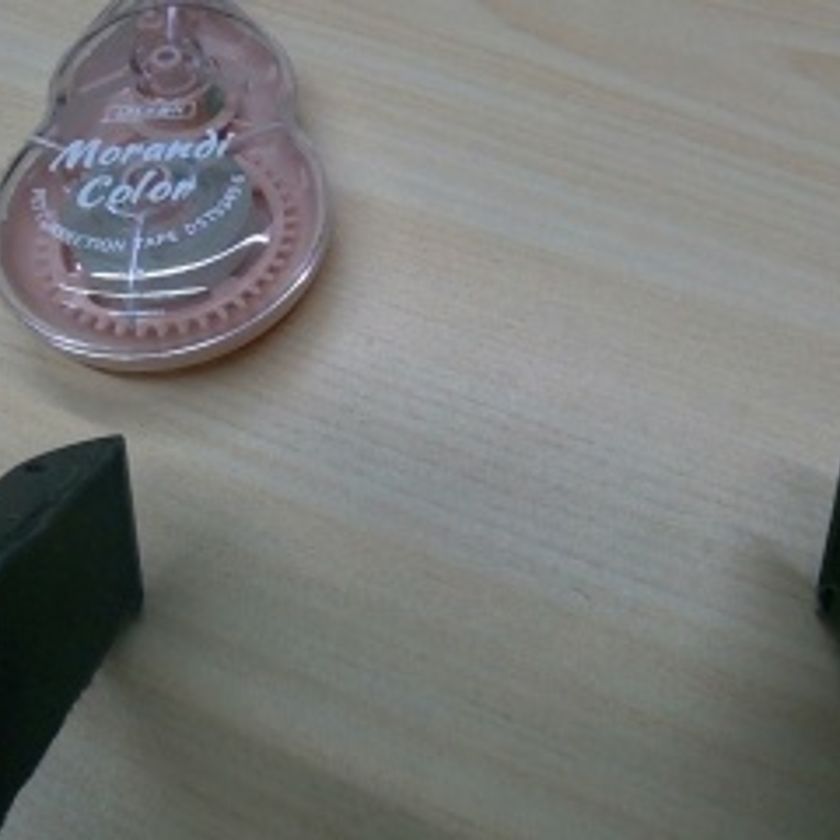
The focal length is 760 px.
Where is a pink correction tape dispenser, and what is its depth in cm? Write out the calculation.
Position in the image: (159, 229)
Endpoints: (45, 123), (315, 265)
Apparent span = √((315 - 45)² + (265 - 123)²) = 305 px
Physical span ≈ 4.7 cm
Distance from the camera = focal length · physical span / apparent span = 760 · 4.7 / 305 = 11.7 cm
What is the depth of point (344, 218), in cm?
12.9
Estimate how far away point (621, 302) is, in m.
0.12
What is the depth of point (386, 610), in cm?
9.9
